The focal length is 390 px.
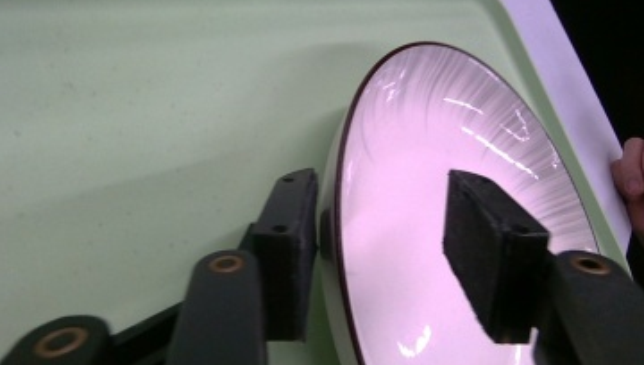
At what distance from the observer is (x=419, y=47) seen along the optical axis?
0.140m

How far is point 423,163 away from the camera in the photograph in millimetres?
167

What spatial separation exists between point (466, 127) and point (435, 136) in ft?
0.067

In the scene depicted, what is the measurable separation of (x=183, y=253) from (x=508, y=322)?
0.081 meters

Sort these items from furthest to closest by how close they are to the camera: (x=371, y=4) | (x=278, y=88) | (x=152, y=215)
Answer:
1. (x=371, y=4)
2. (x=278, y=88)
3. (x=152, y=215)

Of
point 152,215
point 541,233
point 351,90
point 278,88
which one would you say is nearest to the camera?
point 541,233

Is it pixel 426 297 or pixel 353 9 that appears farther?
pixel 353 9

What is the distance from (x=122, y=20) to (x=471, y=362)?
16.8cm

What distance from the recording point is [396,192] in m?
0.151

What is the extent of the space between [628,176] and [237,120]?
1.339 ft

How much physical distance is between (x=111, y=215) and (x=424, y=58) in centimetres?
11.9

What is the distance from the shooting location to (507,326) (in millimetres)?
77

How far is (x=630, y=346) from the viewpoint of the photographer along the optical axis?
1.94 inches

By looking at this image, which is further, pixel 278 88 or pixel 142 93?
pixel 278 88

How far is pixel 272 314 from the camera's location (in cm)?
7.7

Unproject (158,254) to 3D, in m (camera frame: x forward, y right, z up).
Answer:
(0.101, -0.042, -0.019)

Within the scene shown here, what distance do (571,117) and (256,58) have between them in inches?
13.71

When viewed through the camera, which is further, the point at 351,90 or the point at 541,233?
the point at 351,90

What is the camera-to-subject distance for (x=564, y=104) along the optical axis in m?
0.364

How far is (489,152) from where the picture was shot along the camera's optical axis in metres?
0.190

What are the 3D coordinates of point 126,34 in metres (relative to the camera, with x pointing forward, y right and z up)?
(0.113, -0.055, 0.041)

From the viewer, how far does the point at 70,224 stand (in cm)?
9.2

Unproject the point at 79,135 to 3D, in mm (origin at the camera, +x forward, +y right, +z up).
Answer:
(99, -59, 12)
